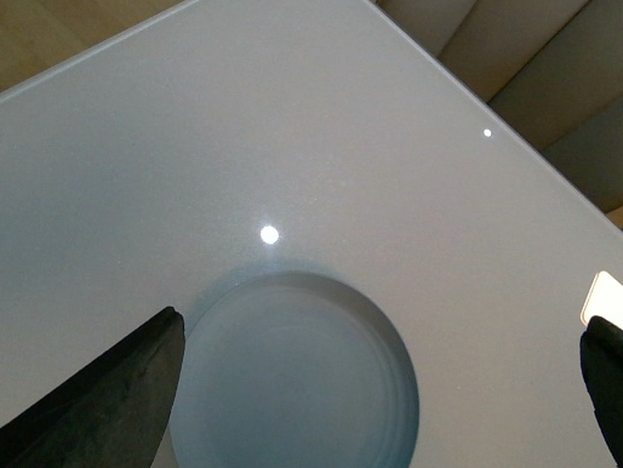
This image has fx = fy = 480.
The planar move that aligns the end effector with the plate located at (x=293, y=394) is four centimetres left and twenty-four centimetres down.
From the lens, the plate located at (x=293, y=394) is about thirty-eight centimetres away.
